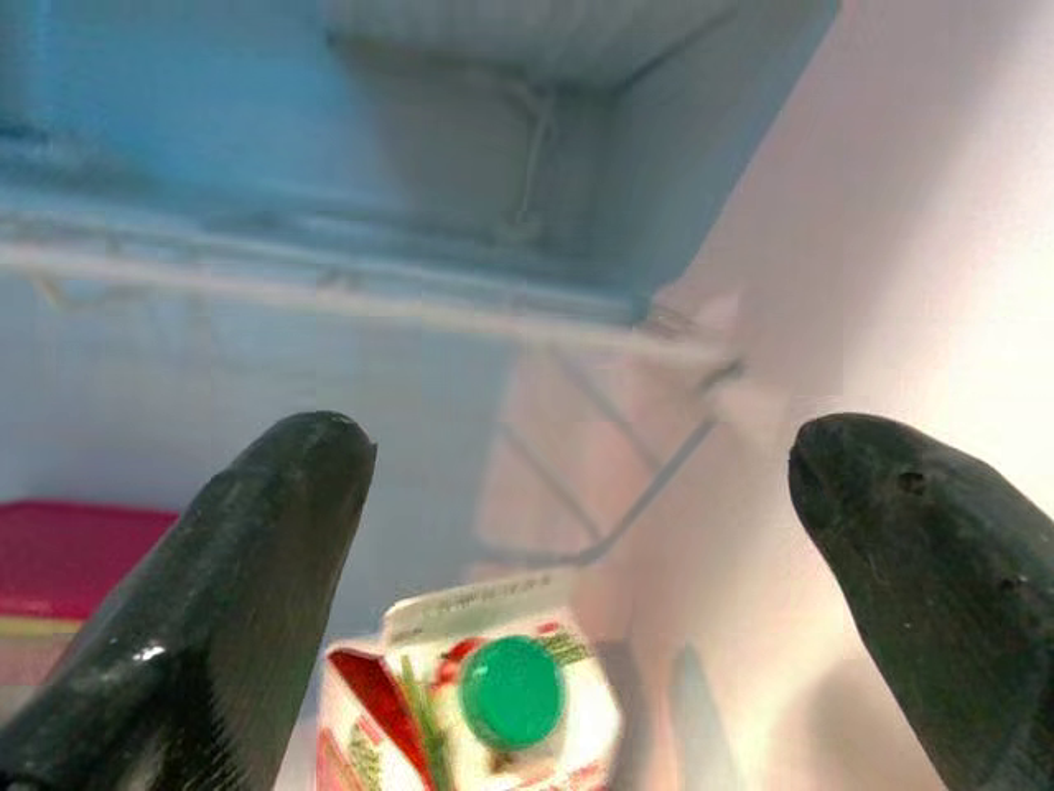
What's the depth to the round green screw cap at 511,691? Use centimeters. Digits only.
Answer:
17.9
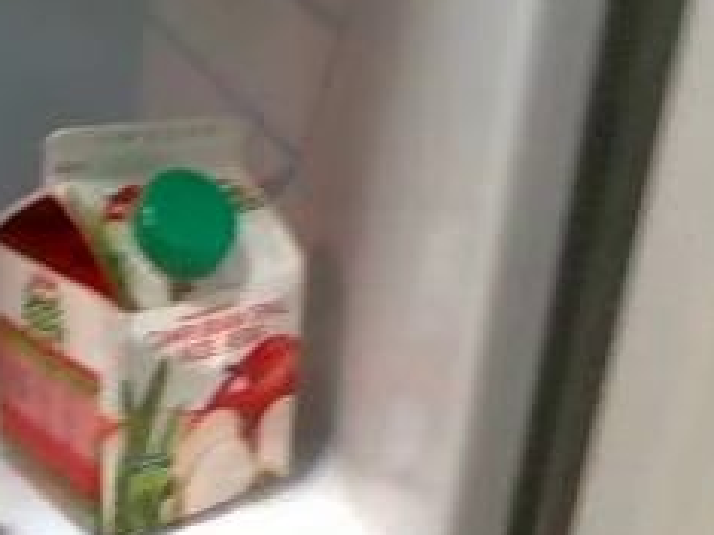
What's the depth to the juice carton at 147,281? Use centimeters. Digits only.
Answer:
31.8
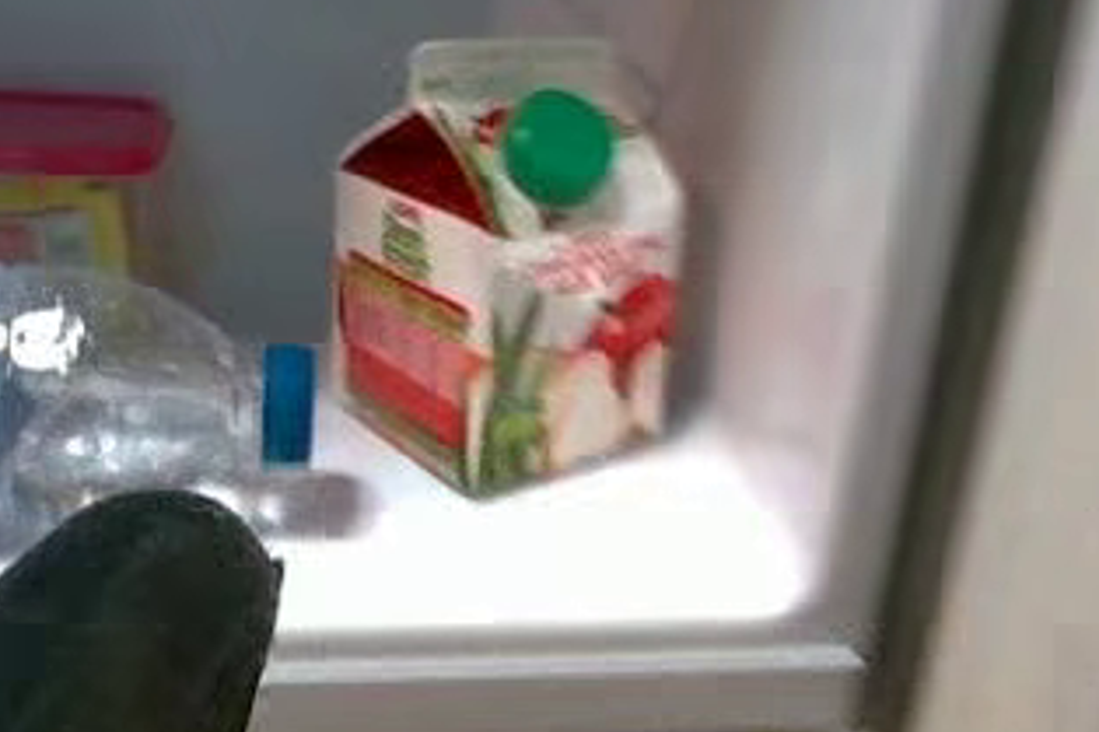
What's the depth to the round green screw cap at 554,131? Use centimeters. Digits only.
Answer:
34.8
